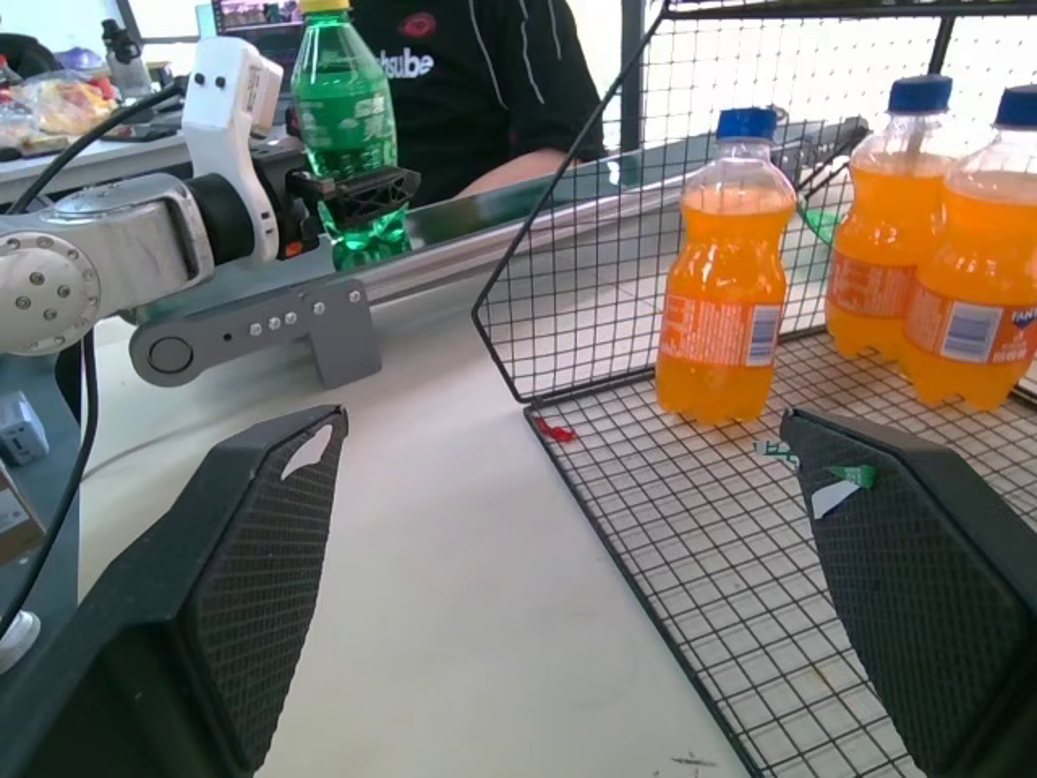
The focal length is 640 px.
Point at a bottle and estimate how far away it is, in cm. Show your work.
Position in the image: (725, 284)
Edge pixels: (709, 421), (748, 109)
Size in the image = √((748 − 709)² + (421 − 109)²) = 314 px
True size ≈ 15.6 cm
Depth = focal length × true size / size in the image = 640 × 15.6 / 314 = 31.8 cm
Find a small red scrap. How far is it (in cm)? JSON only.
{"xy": [556, 433], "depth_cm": 35.9}
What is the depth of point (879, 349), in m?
0.380
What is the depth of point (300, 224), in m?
0.386
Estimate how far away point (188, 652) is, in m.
0.056
